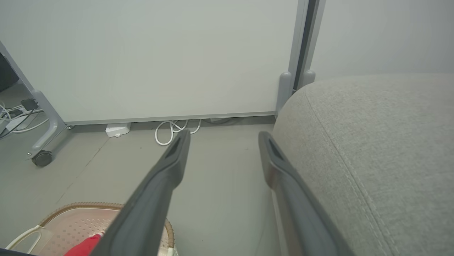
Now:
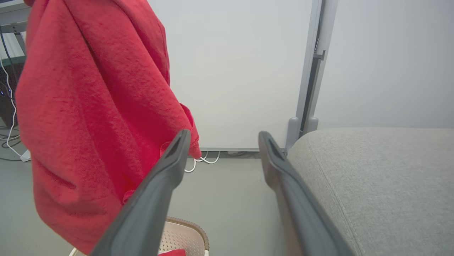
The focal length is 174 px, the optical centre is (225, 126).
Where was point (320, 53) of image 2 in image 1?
out of view
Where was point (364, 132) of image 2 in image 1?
[383, 78]
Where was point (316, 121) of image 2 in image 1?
[313, 75]
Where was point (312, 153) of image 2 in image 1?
[312, 112]
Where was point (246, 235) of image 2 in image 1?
[230, 214]
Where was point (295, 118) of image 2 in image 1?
[287, 73]
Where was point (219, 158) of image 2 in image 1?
[200, 126]
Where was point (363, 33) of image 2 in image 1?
out of view
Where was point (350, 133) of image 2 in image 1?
[365, 81]
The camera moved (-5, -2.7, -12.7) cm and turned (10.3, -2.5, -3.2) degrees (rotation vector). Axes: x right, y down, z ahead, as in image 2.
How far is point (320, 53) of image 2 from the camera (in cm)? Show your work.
Same point in image 1: out of view, so can't triangulate
Depth by eye ≈ 60.4 cm
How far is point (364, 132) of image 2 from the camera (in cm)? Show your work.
Same point in image 1: (383, 78)
Lens distortion: too large to triangulate
Depth by eye ≈ 40.1 cm
